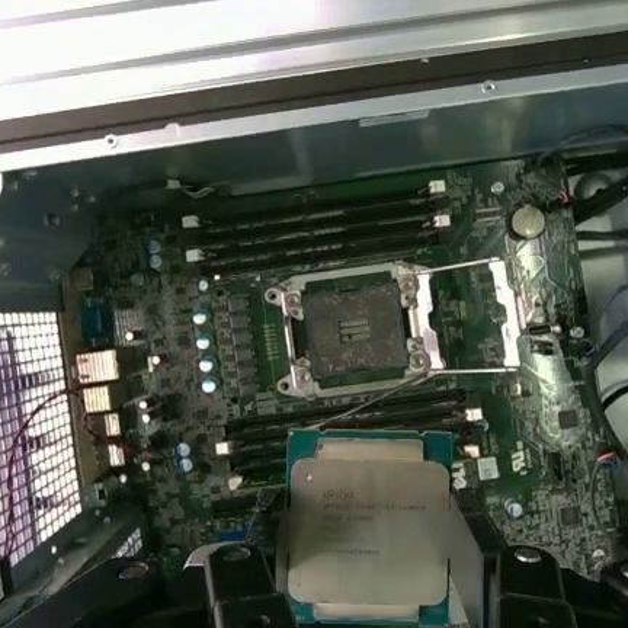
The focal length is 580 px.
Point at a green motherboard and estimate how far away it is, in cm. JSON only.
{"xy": [268, 311], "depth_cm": 35.3}
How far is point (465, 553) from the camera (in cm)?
12.9
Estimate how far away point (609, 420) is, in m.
0.363
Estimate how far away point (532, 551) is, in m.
0.111
